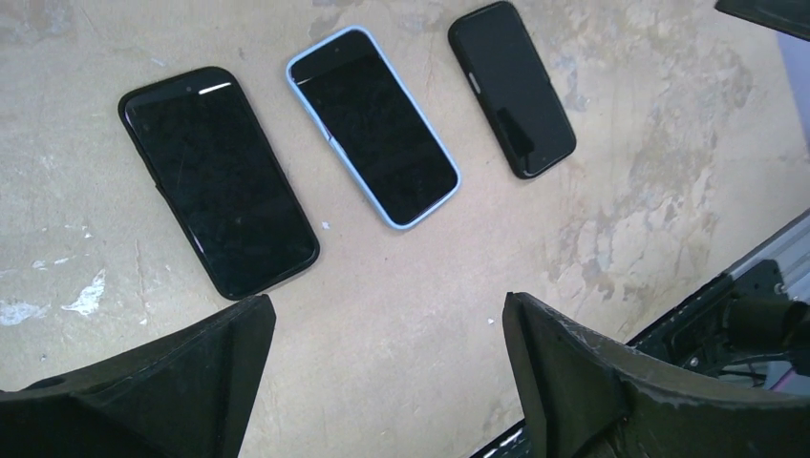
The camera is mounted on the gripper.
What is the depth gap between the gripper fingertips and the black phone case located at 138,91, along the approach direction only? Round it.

Around 0.16 metres to go.

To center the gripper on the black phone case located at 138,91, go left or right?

Hmm, left.

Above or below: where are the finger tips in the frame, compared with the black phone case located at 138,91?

In the frame, the finger tips are below the black phone case located at 138,91.

